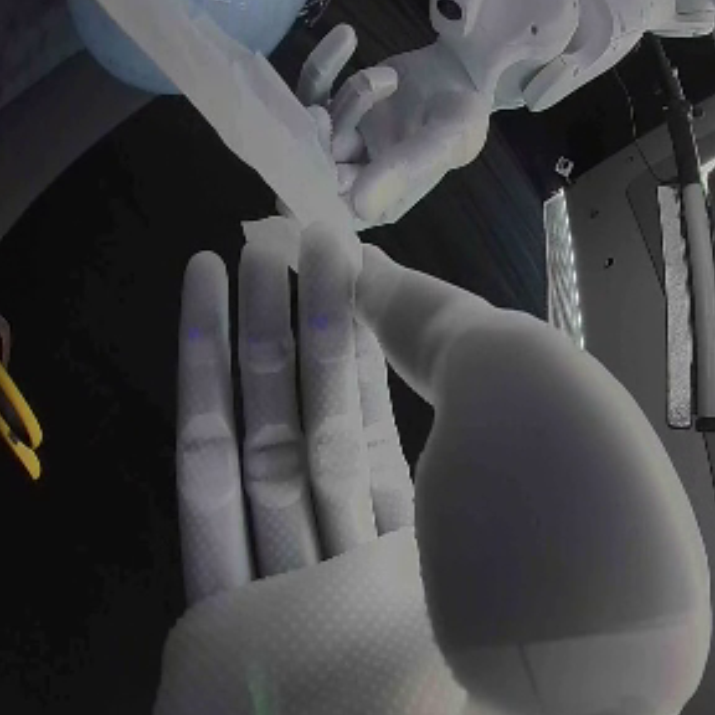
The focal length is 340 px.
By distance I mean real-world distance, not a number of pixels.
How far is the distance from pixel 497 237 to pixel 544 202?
1.28 metres

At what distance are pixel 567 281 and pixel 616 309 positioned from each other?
43.7 centimetres

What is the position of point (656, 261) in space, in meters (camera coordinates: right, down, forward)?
(1.678, -0.479, 1.353)

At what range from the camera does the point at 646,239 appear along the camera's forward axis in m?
1.47

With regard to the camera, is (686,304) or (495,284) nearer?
(686,304)

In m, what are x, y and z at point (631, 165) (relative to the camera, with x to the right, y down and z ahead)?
(2.030, -1.258, 1.808)

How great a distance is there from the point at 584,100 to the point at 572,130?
23.0 cm

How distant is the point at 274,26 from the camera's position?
0.18m

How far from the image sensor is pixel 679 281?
1.203 ft

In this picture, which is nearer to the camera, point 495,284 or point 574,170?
point 495,284

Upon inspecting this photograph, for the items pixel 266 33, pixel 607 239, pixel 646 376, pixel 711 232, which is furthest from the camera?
pixel 607 239

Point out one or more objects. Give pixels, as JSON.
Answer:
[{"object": "mask", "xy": [187, 31]}]

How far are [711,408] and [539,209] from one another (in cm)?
246.0

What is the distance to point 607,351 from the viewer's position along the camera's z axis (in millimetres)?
1439

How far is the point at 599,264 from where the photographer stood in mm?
1712

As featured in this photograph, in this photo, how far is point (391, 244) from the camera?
1.06m

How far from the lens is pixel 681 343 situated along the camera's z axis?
1.152ft

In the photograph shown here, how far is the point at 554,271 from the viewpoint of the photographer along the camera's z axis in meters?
1.98
